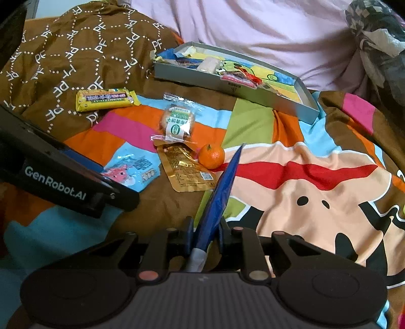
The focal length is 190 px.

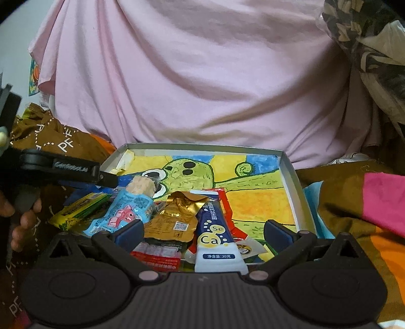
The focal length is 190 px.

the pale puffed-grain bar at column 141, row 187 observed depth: 0.278 m
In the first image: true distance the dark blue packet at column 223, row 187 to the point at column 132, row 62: 0.324 m
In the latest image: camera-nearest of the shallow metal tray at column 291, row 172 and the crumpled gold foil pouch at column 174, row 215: The crumpled gold foil pouch
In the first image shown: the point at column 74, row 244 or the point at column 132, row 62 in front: The point at column 74, row 244
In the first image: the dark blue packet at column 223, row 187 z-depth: 0.143 m
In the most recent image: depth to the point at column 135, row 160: 0.393 m
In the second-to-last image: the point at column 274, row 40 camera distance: 0.414 m
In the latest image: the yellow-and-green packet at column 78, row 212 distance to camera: 0.206 m
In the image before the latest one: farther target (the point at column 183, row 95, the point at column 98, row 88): The point at column 183, row 95
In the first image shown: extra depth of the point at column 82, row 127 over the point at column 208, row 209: 0.094 m
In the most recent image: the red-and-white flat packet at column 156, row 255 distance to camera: 0.171 m
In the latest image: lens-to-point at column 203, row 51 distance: 0.332 m
